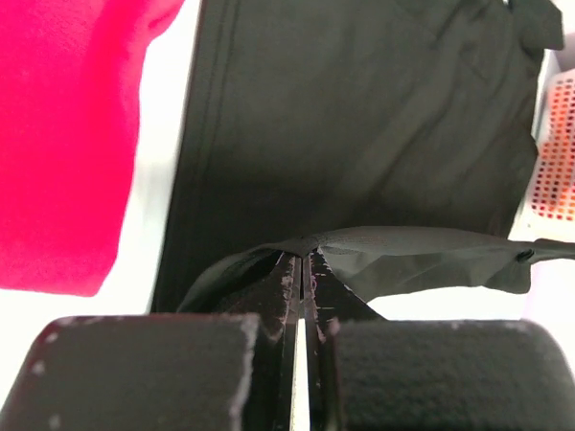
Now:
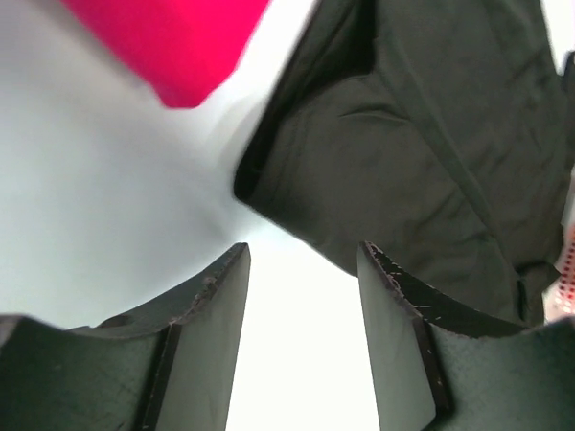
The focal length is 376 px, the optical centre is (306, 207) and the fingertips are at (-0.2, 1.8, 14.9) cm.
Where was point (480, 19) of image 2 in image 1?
[381, 5]
